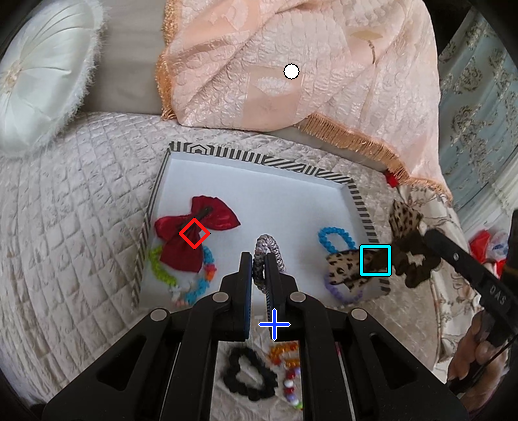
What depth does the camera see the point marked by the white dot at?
29.8 centimeters
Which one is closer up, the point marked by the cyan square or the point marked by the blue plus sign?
The point marked by the blue plus sign
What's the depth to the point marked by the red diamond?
21.6 centimeters
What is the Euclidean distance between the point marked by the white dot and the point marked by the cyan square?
33.6 centimeters
